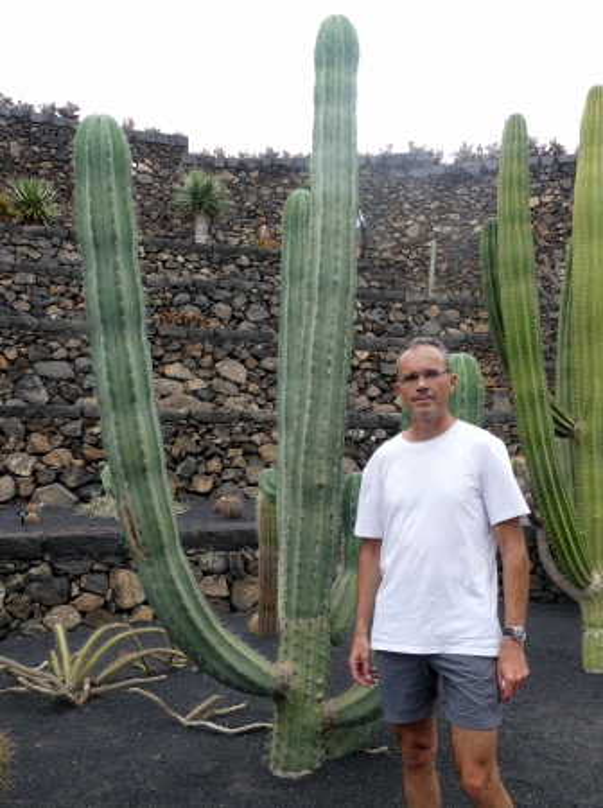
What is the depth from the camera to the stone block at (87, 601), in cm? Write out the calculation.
Edges: (73, 600), (103, 607)
Actual size parallel to the image plane: about 22.3 cm
Apparent size = sqrt((103 - 73)^2 + (607 - 600)^2) = 31 px
Focal length: about 770 px
Depth = focal length * actual size / apparent size = 770 * 22.3 / 31 = 553.9 cm
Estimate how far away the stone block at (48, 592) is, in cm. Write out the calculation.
Edges: (28, 593), (69, 585)
Actual size parallel to the image plane: about 30.5 cm
Apparent size = sqrt((69 - 28)^2 + (593 - 585)^2) = 42 px
Depth = focal length * actual size / apparent size = 770 * 30.5 / 42 = 559.2 cm
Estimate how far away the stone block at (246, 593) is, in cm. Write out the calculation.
Edges: (247, 576), (247, 611)
Actual size parallel to the image plane: about 28.7 cm
Apparent size = 611 - 576 = 35 px
Depth = focal length * actual size / apparent size = 770 * 28.7 / 35 = 631.4 cm
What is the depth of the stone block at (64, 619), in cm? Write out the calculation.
Edges: (42, 620), (82, 619)
Actual size parallel to the image plane: about 29.3 cm
Apparent size = sqrt((82 - 42)^2 + (620 - 619)^2) = 40 px
Depth = focal length * actual size / apparent size = 770 * 29.3 / 40 = 564.0 cm
